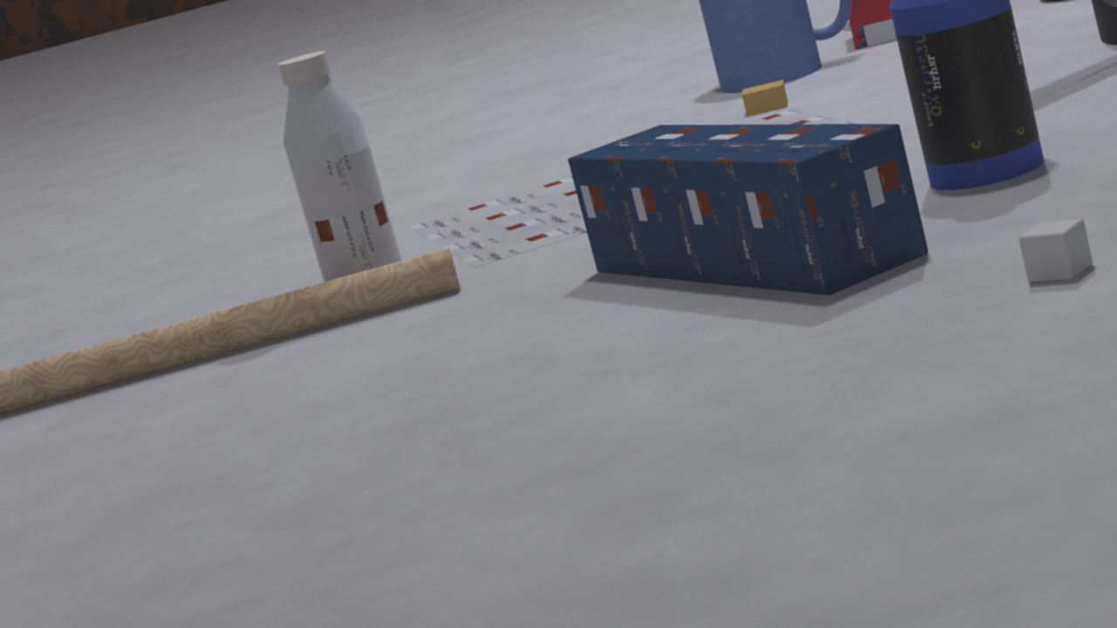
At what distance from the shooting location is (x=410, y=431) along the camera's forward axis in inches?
43.26

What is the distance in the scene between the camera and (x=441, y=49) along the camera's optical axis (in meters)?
2.742

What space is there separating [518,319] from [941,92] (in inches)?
10.52

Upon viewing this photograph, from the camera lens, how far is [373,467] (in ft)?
3.458

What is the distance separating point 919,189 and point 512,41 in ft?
4.423

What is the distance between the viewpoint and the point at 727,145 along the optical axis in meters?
1.221

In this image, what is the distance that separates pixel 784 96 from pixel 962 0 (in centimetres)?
44.8

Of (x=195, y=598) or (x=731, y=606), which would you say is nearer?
(x=731, y=606)

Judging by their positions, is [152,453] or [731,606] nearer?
[731,606]

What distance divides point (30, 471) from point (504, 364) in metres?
0.263

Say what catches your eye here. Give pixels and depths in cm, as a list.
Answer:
- bottle (334, 173): 139.5 cm
- box (752, 204): 117.1 cm

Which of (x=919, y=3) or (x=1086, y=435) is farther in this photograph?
(x=919, y=3)

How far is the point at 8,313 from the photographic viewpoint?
5.649ft

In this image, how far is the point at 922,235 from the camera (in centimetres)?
116.8

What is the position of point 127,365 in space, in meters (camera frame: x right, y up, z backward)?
(-0.256, -0.030, -1.366)

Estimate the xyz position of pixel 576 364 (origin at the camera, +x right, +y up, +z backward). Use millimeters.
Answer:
(9, -25, -1140)

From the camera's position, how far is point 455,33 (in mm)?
2876

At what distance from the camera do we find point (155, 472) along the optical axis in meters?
1.149
